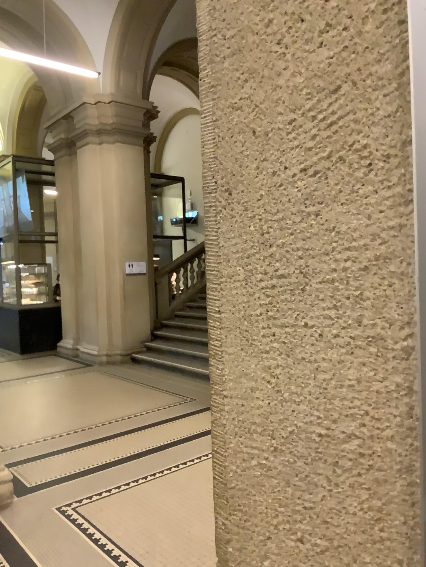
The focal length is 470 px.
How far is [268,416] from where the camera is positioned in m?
0.39

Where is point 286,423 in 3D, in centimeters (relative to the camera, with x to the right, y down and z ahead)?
(6, 11, 37)

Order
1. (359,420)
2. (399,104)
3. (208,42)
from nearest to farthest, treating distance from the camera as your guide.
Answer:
(399,104) → (359,420) → (208,42)

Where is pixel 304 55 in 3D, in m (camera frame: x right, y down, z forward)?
(0.07, -0.16, 0.34)

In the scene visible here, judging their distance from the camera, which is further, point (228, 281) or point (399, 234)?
point (228, 281)

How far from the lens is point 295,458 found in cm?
37

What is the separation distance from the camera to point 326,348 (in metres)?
0.34

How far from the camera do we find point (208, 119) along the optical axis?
0.44 m

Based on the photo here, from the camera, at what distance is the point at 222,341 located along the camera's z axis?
16.9 inches

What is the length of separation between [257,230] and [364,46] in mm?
150

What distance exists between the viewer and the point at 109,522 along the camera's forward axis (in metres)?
3.09

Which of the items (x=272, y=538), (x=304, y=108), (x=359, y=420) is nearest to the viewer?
(x=359, y=420)

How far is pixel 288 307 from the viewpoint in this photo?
0.37 metres

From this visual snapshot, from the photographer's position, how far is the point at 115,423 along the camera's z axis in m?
4.97

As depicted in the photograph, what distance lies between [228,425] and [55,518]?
3.29 meters

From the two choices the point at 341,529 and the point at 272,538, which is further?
the point at 272,538

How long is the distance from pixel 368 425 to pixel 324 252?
121mm

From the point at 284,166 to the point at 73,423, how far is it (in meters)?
5.12

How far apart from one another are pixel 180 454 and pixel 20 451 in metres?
1.44

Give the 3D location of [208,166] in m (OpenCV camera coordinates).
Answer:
(0.00, -0.11, 0.46)

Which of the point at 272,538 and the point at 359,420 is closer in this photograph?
the point at 359,420

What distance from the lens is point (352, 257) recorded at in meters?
0.32

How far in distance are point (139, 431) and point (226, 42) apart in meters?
4.69
